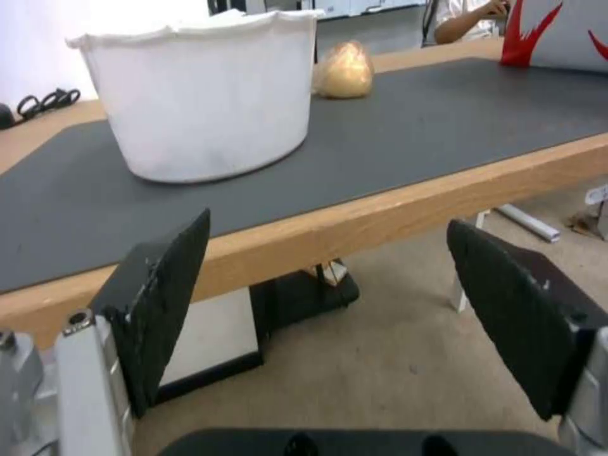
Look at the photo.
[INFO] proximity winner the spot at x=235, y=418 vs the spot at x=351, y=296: spot at x=235, y=418
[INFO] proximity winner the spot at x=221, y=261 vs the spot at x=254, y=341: spot at x=221, y=261
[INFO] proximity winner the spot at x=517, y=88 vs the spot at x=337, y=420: spot at x=517, y=88
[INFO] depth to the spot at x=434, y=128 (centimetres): 35.3
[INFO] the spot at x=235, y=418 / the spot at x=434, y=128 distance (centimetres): 94.1
